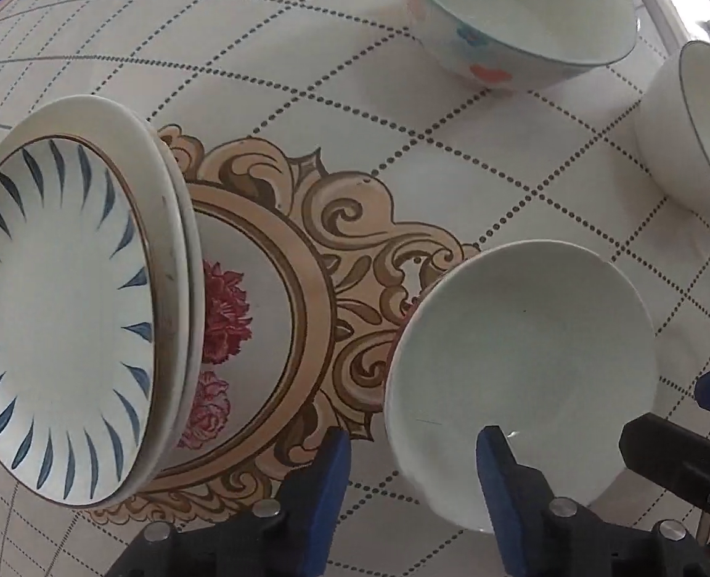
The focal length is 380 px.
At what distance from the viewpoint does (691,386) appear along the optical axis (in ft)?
0.561

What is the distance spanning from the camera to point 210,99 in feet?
0.561

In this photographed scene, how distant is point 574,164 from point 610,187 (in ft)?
0.087

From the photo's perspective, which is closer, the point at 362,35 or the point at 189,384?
the point at 189,384

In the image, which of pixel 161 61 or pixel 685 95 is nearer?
pixel 685 95

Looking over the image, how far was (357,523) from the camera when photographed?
17.3 centimetres

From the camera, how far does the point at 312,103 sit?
0.171 metres

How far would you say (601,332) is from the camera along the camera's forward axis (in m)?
0.131

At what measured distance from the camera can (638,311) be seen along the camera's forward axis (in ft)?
0.379

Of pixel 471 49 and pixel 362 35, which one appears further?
pixel 362 35

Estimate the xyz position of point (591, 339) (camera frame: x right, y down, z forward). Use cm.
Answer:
(10.0, 1.9, 13.6)

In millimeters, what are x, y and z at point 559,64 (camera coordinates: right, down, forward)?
(71, -87, 108)

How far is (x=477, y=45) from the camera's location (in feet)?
0.386

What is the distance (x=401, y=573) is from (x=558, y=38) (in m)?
0.337

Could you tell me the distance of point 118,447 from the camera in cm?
14.2

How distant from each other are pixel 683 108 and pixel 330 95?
0.566ft

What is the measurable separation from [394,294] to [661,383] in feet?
0.581

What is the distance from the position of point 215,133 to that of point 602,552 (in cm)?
21.4

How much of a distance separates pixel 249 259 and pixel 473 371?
11.4 cm

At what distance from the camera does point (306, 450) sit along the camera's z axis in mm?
172

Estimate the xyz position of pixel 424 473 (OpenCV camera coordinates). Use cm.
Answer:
(2.4, 6.6, 12.3)
